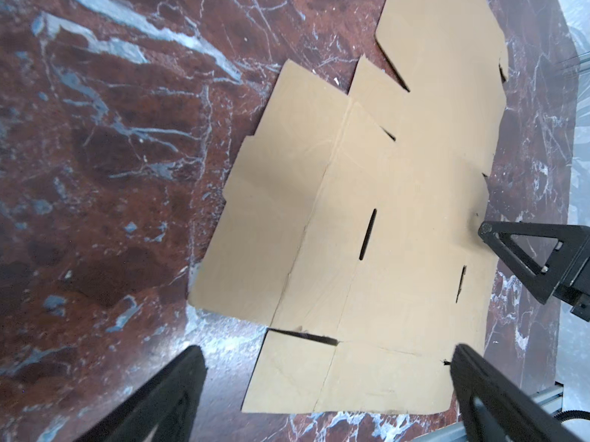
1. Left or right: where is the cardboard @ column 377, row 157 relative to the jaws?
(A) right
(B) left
A
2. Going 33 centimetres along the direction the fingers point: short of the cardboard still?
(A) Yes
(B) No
B
